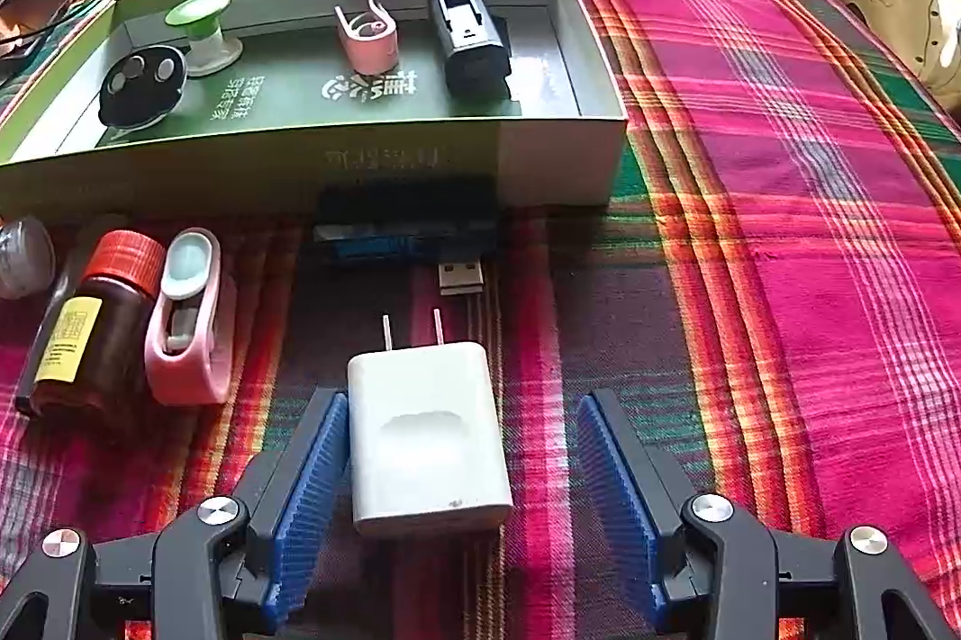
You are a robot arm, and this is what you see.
> Between the white charger at pixel (429, 465) and the pink plastic clip at pixel (369, 39), which is nearer the lens?
white charger
